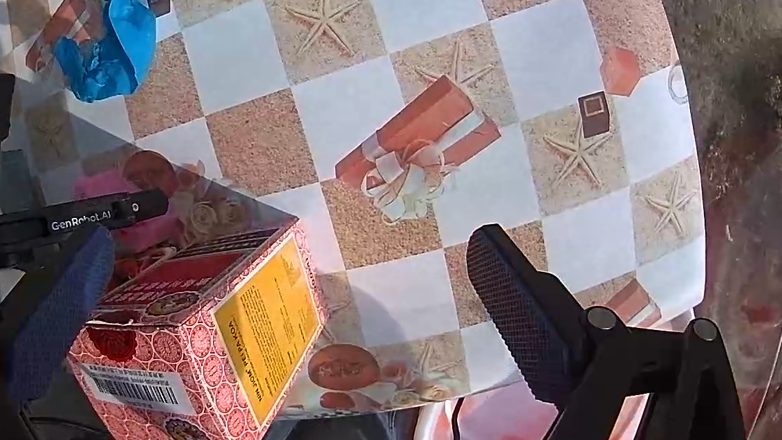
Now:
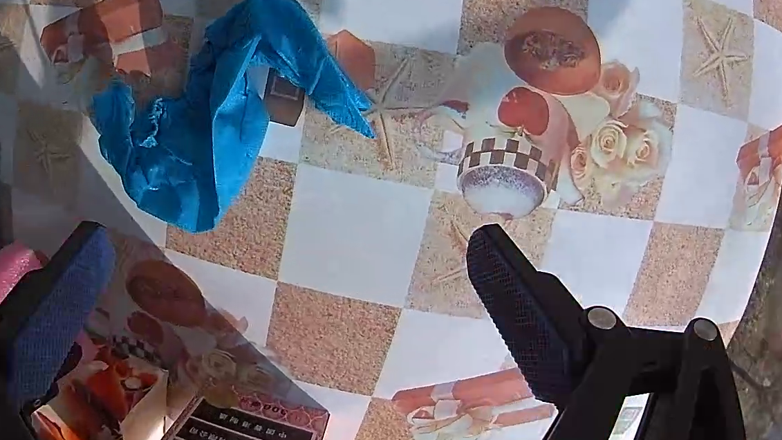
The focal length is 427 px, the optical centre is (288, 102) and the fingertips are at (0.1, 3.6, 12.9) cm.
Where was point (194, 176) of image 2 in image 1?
[120, 64]
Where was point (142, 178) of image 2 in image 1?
[93, 81]
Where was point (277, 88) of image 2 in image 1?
out of view
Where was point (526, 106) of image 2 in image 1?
out of view
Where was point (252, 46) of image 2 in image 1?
out of view
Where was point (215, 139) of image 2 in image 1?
[115, 28]
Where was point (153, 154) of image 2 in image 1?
[97, 68]
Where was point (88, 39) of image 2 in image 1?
[52, 43]
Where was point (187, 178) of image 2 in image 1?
[117, 67]
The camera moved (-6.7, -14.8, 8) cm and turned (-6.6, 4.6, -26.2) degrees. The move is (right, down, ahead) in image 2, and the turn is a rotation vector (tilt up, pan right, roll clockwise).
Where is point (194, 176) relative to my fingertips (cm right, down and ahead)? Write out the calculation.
In image 1: (120, 64)
Lens distortion: small
Without the rotation = (120, 64) rotated by (6.6, -4.6, 26.2) degrees = (123, -70)
Shift in y = -70 - 176 = -246 px
Pixels from centre = -70 - 102 = -172 px
Depth = (focal length · move down - pixels from centre · move ahead) / shift = (427 · (-14.8) - (-172) · 8) / (-246) = (-6319.6 - (-1376)) / (-246) = -4943.6 / (-246) = 20.1 cm
Right of the camera = (x - centre x) · depth / focal length = (194 - 288) · 20.1 / 427 = -4.4 cm
Down from the camera = (y - centre y) · depth / focal length = (176 - 102) · 20.1 / 427 = 3.5 cm
Offset = (right, down, depth) - fingertips = (-4.4, 3.5, 20.1) - (0.1, 3.6, 12.9) = (-4.5, -0.1, 7.2) cm
If I closed now, would that point be between the fingertips? no
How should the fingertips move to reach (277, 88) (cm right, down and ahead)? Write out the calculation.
In image 1: out of view, so can't triangulate
Estimated depth ≈ 20.7 cm
Right of the camera = (x - centre x) · depth / focal length = (277 - 288) · 20.7 / 427 = -0.5 cm
Down from the camera = (y - centre y) · depth / focal length = (88 - 102) · 20.7 / 427 = -0.7 cm
Offset = (right, down, depth) - fingertips = (-0.5, -0.7, 20.7) - (0.1, 3.6, 12.9) = (-0.6, -4.3, 7.8) cm
If I closed now, would that point be between the fingertips? no
